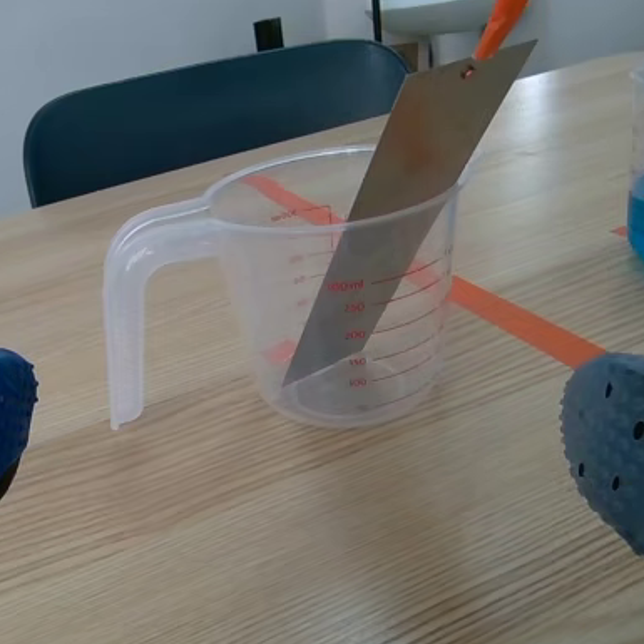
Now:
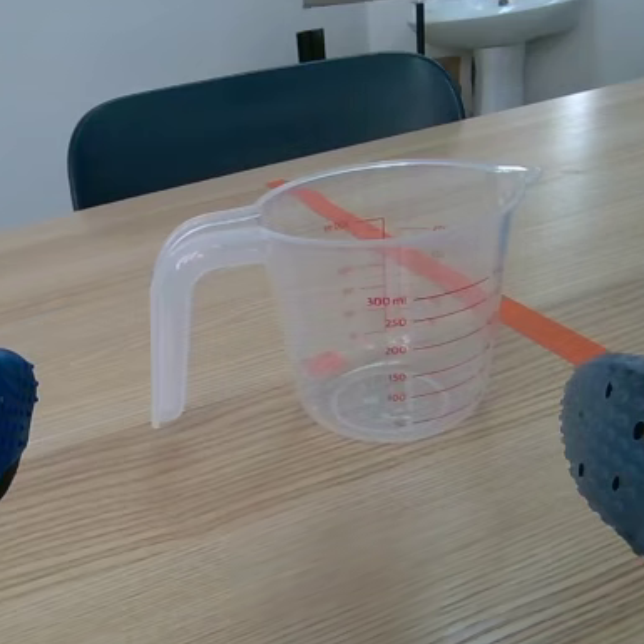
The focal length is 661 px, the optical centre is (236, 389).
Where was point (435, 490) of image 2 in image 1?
[395, 475]
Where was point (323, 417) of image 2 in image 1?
[283, 406]
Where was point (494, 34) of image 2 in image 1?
[449, 20]
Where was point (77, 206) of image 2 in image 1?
[35, 203]
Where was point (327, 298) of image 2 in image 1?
[279, 287]
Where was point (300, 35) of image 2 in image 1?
[257, 25]
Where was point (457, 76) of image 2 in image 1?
[415, 62]
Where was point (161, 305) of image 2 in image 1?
[115, 300]
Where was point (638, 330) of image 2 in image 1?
[590, 308]
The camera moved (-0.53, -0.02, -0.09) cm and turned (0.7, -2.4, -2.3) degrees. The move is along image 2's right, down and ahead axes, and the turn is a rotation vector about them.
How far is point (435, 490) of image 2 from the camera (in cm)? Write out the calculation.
Match in image 1: (395, 475)
Lens distortion: small
With the camera's turn undone = (395, 475) rotated by (-0.7, 2.4, 2.3) degrees = (421, 491)
Shift in x = 421 - 435 = -14 px
Pixels from centre = 421 - 236 = 185 px
Depth = (focal length × move right - pixels from centre × move ahead) / shift = (661 × (-0.53) - 185 × (-0.09)) / (-14) = (-350.33 - (-16.65)) / (-14) = -333.68 / (-14) = 23.8 cm
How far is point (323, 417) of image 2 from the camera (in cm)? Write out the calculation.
Match in image 1: (283, 406)
Lens distortion: small
With the camera's turn undone = (283, 406) rotated by (-0.7, 2.4, 2.3) degrees = (310, 417)
Shift in x = 310 - 323 = -13 px
Pixels from centre = 310 - 236 = 74 px
Depth = (focal length × move right - pixels from centre × move ahead) / shift = (661 × (-0.53) - 74 × (-0.09)) / (-13) = (-350.33 - (-6.66)) / (-13) = -343.67 / (-13) = 26.4 cm
